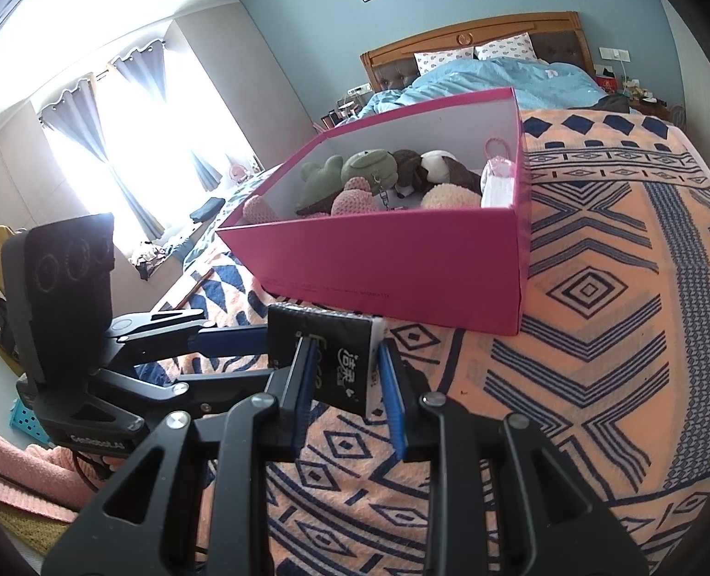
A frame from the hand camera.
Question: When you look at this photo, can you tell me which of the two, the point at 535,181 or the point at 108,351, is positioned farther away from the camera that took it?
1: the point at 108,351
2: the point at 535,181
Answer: 2

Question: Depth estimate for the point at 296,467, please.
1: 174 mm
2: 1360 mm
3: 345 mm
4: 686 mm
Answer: 1

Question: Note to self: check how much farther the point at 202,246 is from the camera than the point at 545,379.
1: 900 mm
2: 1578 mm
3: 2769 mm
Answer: 1

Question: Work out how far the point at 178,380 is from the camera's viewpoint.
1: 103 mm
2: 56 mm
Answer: 1

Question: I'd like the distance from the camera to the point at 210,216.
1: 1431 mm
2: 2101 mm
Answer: 2

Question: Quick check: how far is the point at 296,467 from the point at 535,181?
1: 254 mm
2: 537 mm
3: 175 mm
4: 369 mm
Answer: 4

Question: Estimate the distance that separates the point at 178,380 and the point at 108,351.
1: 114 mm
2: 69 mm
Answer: 2

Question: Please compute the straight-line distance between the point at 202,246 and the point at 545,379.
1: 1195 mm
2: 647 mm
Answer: 1

